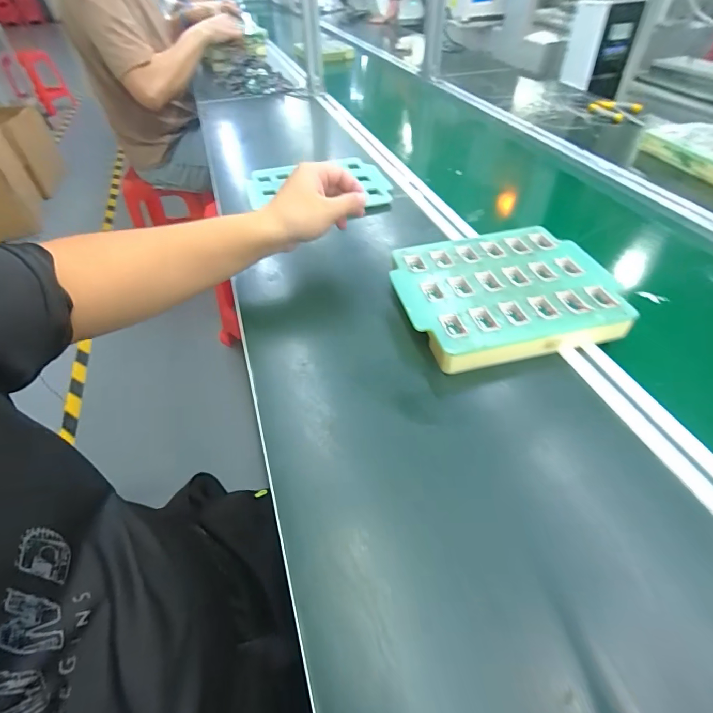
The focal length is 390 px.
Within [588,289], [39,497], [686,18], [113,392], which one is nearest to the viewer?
[39,497]

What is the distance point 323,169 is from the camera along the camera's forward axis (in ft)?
1.471

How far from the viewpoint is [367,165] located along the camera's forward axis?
2.350ft

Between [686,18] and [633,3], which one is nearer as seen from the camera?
[633,3]

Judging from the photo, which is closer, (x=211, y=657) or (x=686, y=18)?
(x=211, y=657)

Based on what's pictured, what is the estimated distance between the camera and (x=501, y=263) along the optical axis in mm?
448

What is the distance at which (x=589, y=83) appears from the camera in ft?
3.384

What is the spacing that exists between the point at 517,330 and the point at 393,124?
149.1 cm

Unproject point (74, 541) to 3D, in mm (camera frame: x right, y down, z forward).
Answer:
(-166, 109, 232)

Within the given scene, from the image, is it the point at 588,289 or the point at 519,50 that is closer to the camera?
the point at 588,289

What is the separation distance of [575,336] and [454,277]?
136 millimetres

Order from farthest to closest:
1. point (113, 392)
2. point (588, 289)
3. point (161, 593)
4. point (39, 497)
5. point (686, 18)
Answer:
point (686, 18), point (113, 392), point (588, 289), point (161, 593), point (39, 497)

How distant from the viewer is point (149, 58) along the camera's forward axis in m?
1.053

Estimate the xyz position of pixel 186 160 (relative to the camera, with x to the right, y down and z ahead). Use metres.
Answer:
(-0.578, -0.664, 1.333)

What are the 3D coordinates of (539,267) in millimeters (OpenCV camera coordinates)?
(205, -100, 439)

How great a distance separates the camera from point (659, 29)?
1.284m

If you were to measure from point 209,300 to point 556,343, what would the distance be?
29.22 inches

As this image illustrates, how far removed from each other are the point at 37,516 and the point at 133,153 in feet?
4.945

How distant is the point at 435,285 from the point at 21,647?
0.408 meters

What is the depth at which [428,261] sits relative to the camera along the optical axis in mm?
458

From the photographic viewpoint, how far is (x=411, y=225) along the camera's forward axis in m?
0.587

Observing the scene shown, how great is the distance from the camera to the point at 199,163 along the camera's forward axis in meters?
1.328

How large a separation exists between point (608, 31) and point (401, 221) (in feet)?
2.896
